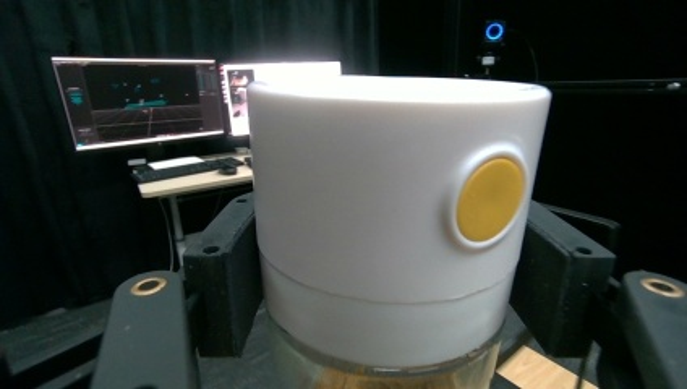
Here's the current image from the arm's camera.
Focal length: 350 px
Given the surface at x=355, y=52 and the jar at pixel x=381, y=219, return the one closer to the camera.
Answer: jar at pixel x=381, y=219
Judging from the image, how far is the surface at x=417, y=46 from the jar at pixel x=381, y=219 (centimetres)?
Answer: 166.9
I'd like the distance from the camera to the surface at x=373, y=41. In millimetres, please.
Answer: 2082
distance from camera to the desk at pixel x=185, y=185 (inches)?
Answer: 52.7
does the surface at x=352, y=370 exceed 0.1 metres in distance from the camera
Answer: No
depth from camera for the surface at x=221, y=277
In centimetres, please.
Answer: 7.1
